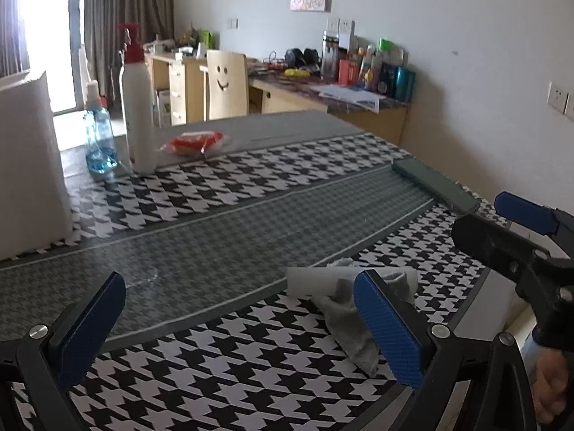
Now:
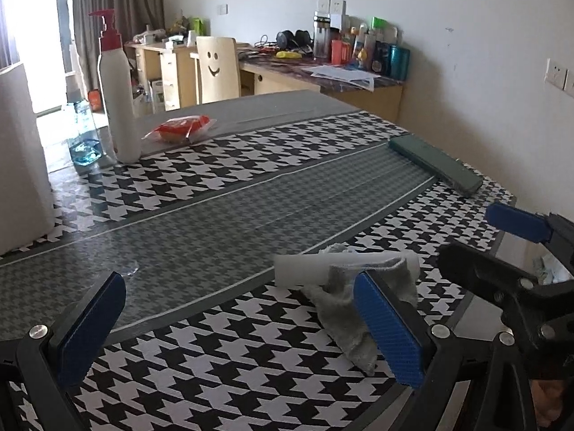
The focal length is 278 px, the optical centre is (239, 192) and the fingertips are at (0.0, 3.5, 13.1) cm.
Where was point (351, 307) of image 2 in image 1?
[357, 315]
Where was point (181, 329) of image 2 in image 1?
[200, 332]
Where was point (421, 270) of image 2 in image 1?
[419, 285]
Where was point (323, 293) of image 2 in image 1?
[331, 302]
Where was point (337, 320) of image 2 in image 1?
[344, 327]
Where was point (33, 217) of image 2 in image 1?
[50, 220]
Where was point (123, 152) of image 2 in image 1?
[140, 163]
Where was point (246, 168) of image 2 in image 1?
[258, 184]
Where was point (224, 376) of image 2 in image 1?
[240, 376]
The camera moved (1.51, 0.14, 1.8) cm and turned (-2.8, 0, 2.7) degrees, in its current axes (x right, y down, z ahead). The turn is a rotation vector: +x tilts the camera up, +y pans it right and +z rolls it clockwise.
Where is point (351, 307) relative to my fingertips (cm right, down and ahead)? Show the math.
In image 1: (357, 315)
Lens distortion: too large to triangulate
Depth ≈ 14.7 cm
Right of the camera ≈ 6.8 cm
Down from the camera ≈ 7.0 cm
From the fingertips = (right, down, depth) - fingertips = (6.8, 7.0, 14.7) - (0.0, 3.5, 13.1) = (6.8, 3.5, 1.6) cm
Would the fingertips close on that exact spot? no
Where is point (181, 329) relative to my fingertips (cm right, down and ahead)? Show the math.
In image 1: (200, 332)
Lens distortion: too large to triangulate
Depth ≈ 16.2 cm
Right of the camera ≈ -3.7 cm
Down from the camera ≈ 8.9 cm
From the fingertips = (right, down, depth) - fingertips = (-3.7, 8.9, 16.2) - (0.0, 3.5, 13.1) = (-3.7, 5.4, 3.1) cm
Would the fingertips close on that exact spot? no
